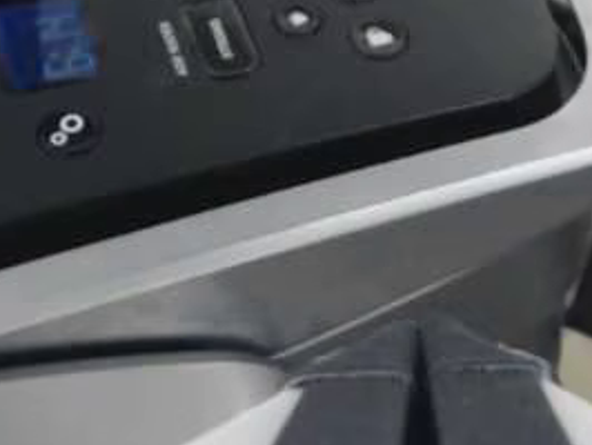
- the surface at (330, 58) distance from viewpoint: 10 in
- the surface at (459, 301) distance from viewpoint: 11 in
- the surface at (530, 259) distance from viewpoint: 11 in
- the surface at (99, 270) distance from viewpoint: 9 in
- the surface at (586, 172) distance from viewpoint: 10 in
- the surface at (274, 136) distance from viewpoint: 10 in
